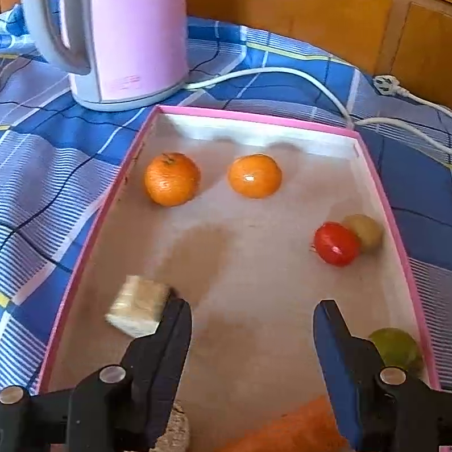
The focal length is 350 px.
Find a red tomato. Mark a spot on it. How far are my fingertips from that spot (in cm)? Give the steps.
Where the fingertips would meet: at (249, 307), depth ≈ 13.1 cm
Red tomato: at (337, 244), depth ≈ 21.6 cm
Forward = object depth − fingertip depth = 21.6 − 13.1 = 8.5 cm
Right of the fingertips ≈ 5.5 cm
Down from the fingertips ≈ -1.7 cm
Distance = √(forward² + right² + down²) = √(8.5² + 5.5² + (-1.7)²) = 10.3 cm
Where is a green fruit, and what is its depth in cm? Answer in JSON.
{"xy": [397, 347], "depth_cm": 15.8}
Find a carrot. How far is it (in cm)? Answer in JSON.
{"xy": [302, 436], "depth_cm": 12.5}
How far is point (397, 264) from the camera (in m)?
0.209
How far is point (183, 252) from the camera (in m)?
0.220
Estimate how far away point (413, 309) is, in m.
0.181
